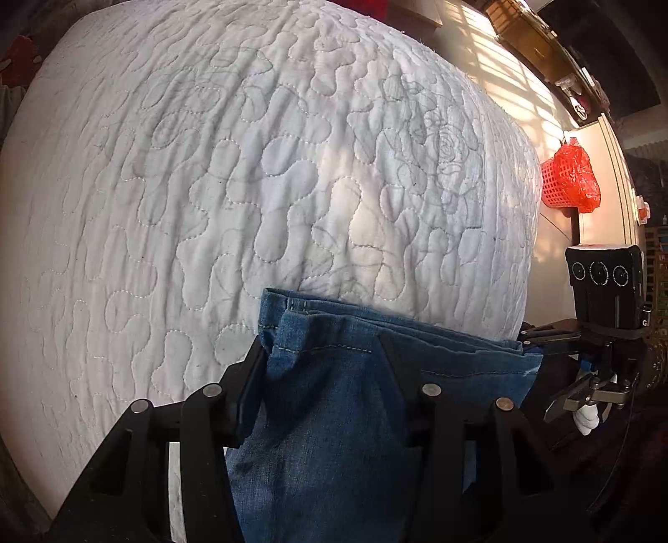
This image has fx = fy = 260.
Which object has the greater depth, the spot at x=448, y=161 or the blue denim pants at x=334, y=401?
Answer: I'd go with the spot at x=448, y=161.
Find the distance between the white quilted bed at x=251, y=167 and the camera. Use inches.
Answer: Maybe 5.5 inches.
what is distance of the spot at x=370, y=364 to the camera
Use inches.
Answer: It's 5.0 inches away.
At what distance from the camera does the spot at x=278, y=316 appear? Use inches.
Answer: Depth: 5.1 inches.
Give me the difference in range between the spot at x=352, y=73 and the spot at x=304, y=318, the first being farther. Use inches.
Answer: My estimate is 1.1 inches.
